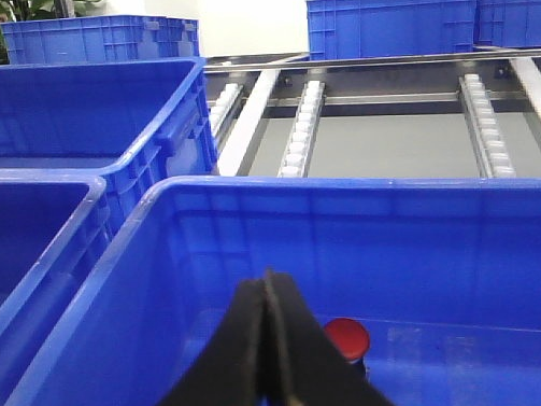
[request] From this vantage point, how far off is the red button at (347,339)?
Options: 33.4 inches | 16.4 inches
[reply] 16.4 inches
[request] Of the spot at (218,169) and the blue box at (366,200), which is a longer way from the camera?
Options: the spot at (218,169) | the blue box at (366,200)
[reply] the spot at (218,169)
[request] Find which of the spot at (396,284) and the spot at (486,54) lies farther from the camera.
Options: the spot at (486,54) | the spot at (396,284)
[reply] the spot at (486,54)
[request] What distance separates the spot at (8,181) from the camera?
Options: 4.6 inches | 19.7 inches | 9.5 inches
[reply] 19.7 inches
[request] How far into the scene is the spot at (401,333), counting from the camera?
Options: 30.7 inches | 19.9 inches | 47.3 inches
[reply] 19.9 inches
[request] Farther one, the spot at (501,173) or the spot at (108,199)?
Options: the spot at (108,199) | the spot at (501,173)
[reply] the spot at (501,173)
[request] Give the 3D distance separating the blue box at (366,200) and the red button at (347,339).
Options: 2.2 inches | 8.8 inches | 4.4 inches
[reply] 4.4 inches
